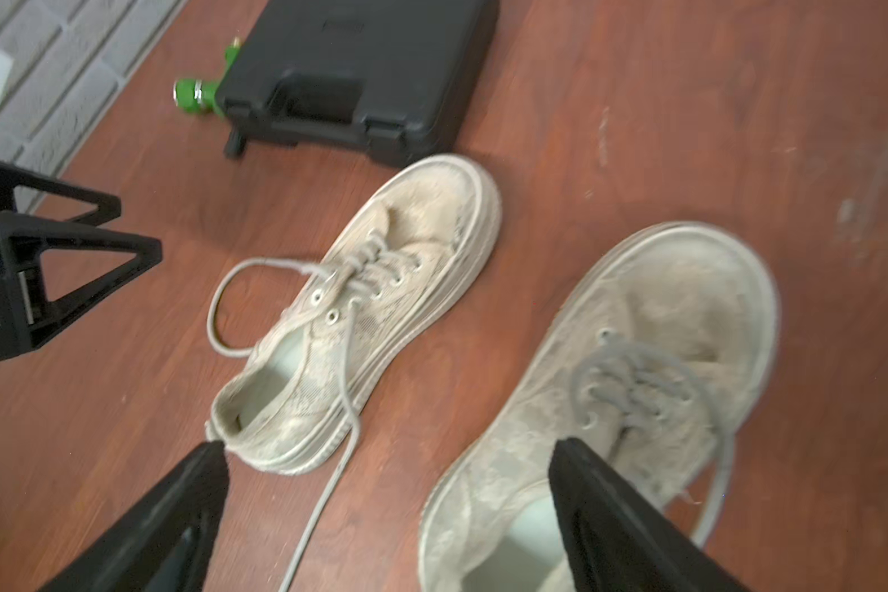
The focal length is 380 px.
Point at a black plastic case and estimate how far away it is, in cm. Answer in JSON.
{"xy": [354, 69], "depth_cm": 31.3}
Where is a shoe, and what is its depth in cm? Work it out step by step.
Position in the image: (648, 372)
Edge pixels: (524, 375), (717, 512)
Span in pixels = √((717 - 524)² + (512 - 375)²) = 237 px
True span ≈ 11.9 cm
Distance from the camera = focal length × true span / span in pixels = 380 × 11.9 / 237 = 19.1 cm
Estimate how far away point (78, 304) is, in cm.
23.9
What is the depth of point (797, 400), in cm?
20.9
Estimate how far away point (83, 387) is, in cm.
36.2
